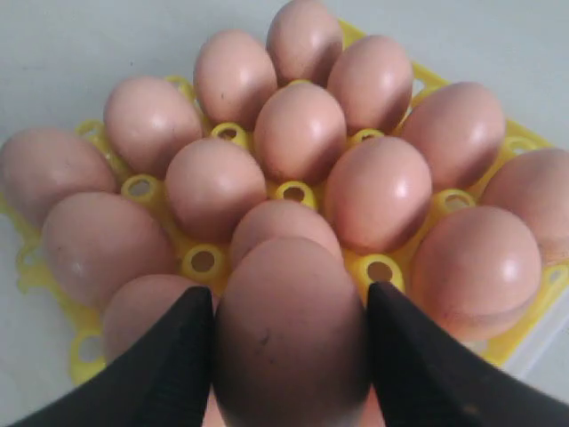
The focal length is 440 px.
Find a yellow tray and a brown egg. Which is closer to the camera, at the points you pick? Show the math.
Yellow tray: at (84, 350), depth: about 15.5 cm
Brown egg: at (290, 311), depth: about 9.5 cm
Comparison: 9.5 < 15.5
Closer to the camera: brown egg
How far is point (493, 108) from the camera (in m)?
0.184
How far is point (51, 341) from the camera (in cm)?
20.0
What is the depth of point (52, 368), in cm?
19.3
